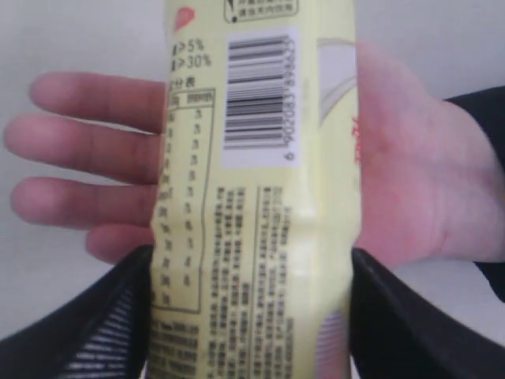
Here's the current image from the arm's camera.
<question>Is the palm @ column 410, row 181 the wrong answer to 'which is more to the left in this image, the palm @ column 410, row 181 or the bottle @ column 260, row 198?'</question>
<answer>Yes.</answer>
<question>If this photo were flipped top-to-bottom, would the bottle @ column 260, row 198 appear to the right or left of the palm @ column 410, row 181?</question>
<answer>Left.</answer>
